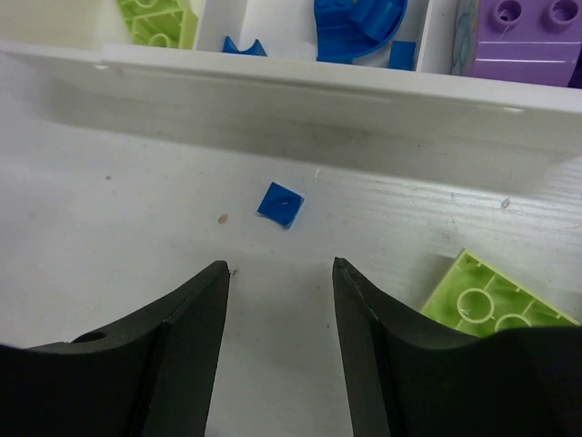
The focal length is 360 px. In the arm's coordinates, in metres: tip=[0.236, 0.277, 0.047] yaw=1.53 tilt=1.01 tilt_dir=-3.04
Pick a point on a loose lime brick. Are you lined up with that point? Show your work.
Loose lime brick: at (491, 300)
Where the gripper would land if it went straight down: (292, 267)
Offset right in the image ≈ 0.082 m
Offset up in the image ≈ -0.013 m
Image right, in the arm's axes = (cos(yaw), sin(yaw)) = (cos(1.53), sin(1.53)) = (0.041, 0.999)
Image up, in the arm's axes = (-sin(yaw), cos(yaw)) = (-0.999, 0.041)
Move = offset right × image right + offset up × image up = 0.082 × (0.041, 0.999) + (-0.013) × (-0.999, 0.041) = (0.016, 0.081) m
Target = tip + move = (0.236, 0.277) + (0.016, 0.081) = (0.252, 0.358) m
Length of the move = √(0.016² + 0.081²) = 0.083 m
Lined up (within 0.02 m)? 0.083 ≥ 0.02, so no
